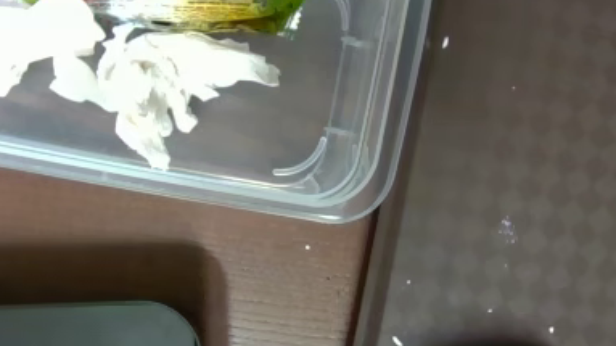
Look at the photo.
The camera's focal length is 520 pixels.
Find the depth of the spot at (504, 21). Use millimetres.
278 mm
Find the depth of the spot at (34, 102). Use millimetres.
263 mm
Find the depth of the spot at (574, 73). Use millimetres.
278 mm
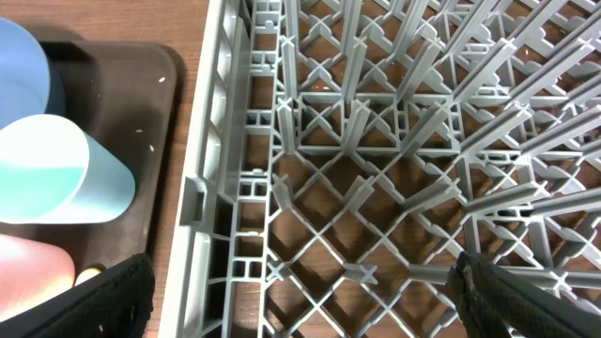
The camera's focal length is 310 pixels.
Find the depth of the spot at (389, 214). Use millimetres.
271 mm
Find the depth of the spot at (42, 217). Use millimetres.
193 mm
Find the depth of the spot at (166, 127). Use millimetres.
297 mm
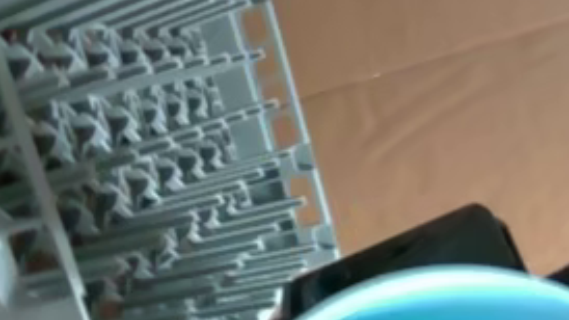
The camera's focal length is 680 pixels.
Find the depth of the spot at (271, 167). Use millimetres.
704 mm
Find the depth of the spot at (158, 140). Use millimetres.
600 mm
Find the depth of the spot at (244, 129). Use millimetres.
714 mm
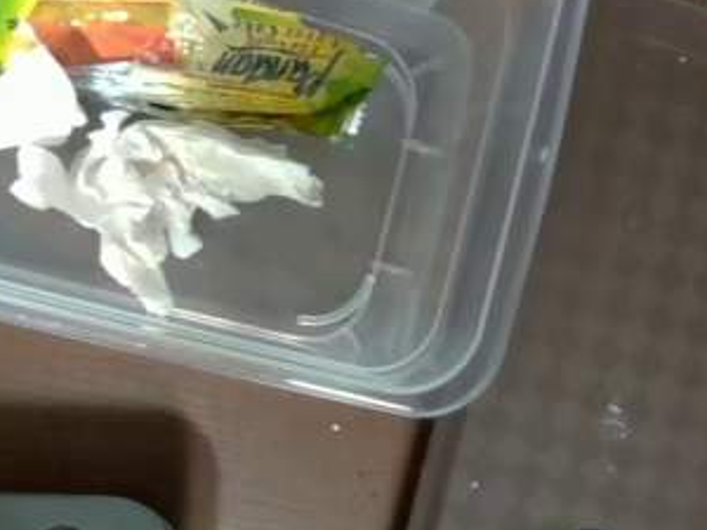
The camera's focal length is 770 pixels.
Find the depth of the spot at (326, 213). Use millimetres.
279 mm
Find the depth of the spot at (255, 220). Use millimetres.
275 mm
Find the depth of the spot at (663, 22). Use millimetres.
307 mm
